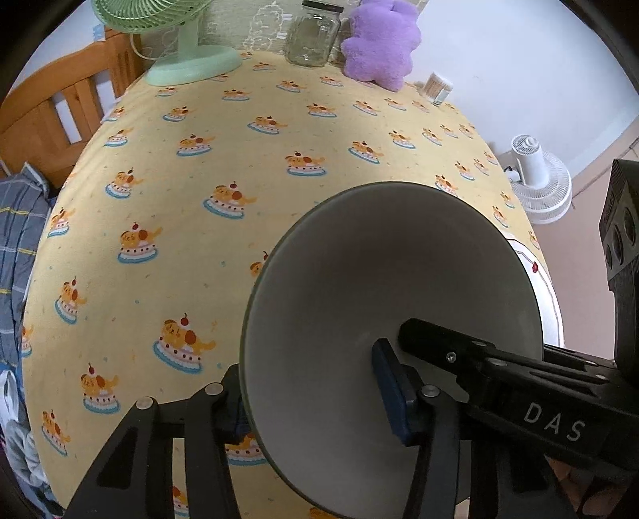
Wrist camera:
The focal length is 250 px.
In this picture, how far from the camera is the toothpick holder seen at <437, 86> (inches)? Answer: ~13.9 in.
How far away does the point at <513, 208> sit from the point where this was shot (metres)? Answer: ~0.327 m.
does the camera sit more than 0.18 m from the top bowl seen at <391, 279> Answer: No.
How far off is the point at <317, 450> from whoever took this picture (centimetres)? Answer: ~7.5 cm.
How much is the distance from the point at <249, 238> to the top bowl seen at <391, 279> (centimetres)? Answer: ~11.1 cm.
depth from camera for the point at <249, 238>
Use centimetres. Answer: ~17.7 cm.
